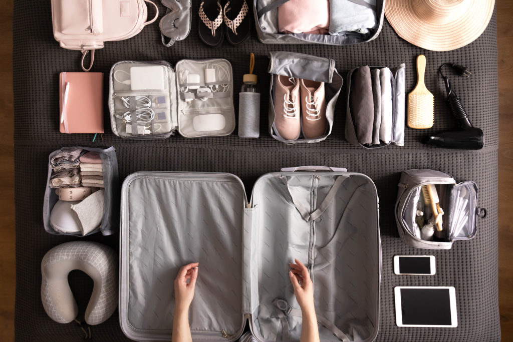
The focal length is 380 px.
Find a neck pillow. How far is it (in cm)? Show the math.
Position in the image: (88, 264)
Edges: (67, 322), (90, 242)
Span in the image = √((90 - 67)² + (322 - 242)²) = 83 px
Physical span ≈ 26.0 cm
Depth = focal length × physical span / span in the image = 380 × 26.0 / 83 = 119.0 cm
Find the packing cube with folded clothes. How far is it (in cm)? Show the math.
Position in the image: (81, 192)
Edges: (75, 235), (88, 147)
Span in the image = √((88 - 75)² + (235 - 147)²) = 89 px
Physical span ≈ 27.7 cm
Depth = focal length × physical span / span in the image = 380 × 27.7 / 89 = 118.3 cm
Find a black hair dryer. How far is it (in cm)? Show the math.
Position in the image: (460, 114)
Edges: (452, 64), (460, 148)
Span in the image = √((460 - 452)² + (148 - 64)²) = 84 px
Physical span ≈ 26.6 cm
Depth = focal length × physical span / span in the image = 380 × 26.6 / 84 = 120.3 cm
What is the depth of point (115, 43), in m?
1.247
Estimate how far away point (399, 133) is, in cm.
120.4
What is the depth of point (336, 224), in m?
1.235
